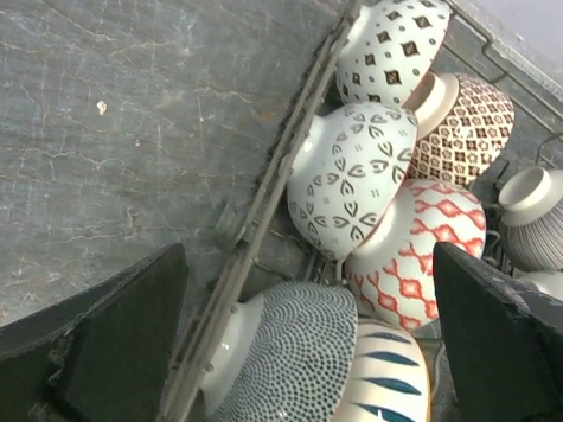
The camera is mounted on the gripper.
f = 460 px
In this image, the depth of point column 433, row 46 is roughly 0.314 m.
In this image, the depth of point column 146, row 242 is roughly 0.318 m.
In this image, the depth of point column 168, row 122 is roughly 0.347 m.
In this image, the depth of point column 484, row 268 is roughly 0.115 m.
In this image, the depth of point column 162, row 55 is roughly 0.359 m.
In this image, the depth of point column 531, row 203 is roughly 0.388 m.
